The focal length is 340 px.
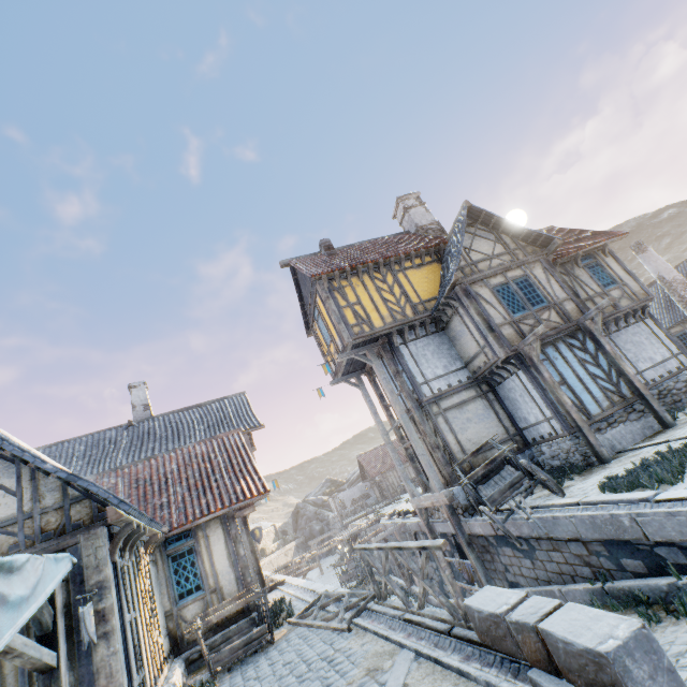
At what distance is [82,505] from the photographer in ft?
20.6

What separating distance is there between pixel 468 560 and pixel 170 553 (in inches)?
367

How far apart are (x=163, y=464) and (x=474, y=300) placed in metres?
12.8

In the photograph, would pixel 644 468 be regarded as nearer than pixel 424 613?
No

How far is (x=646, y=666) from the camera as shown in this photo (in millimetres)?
2303

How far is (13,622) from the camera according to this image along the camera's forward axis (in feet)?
11.9

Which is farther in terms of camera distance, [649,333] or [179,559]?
[649,333]

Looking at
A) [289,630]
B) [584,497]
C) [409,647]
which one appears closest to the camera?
[409,647]

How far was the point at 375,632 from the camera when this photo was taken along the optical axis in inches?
227

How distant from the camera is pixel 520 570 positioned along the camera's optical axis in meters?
9.37

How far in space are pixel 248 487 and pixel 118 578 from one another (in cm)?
570

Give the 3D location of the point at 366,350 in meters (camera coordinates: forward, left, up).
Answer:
(13.66, -0.92, -0.28)

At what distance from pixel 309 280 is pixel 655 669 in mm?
14366

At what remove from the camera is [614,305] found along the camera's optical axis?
1405 centimetres

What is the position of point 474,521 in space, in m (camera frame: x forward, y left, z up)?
(10.31, -3.95, -5.33)

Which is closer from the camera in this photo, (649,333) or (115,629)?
(115,629)

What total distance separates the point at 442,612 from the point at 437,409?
815 cm

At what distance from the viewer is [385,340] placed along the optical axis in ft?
44.7

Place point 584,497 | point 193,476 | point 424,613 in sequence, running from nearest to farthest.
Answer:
point 424,613, point 584,497, point 193,476

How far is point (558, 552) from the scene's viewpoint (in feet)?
25.5

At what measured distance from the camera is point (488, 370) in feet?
41.2

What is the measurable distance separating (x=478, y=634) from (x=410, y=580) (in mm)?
16229

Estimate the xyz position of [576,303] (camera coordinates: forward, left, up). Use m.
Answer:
(12.48, -8.49, 1.46)
